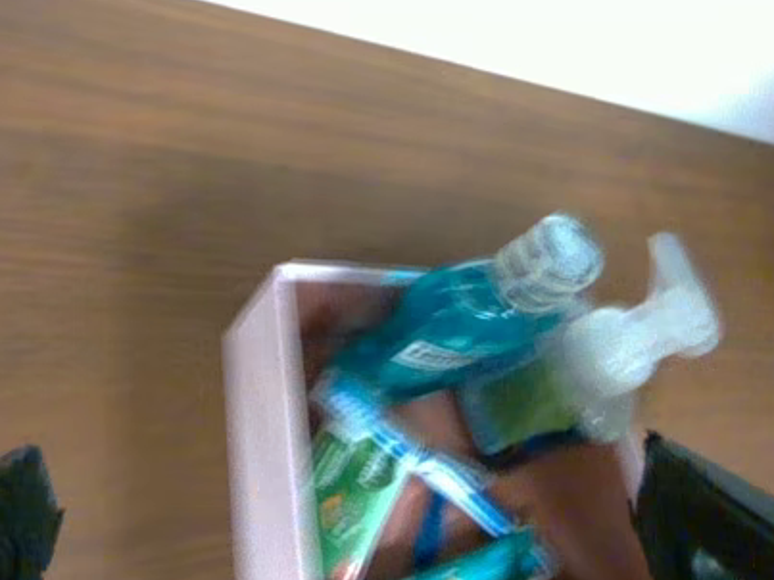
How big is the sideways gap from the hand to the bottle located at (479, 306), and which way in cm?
Right: 5.6cm.
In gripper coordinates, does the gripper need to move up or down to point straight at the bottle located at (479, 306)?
Down.
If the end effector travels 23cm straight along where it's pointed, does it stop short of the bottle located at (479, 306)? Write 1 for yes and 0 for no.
0
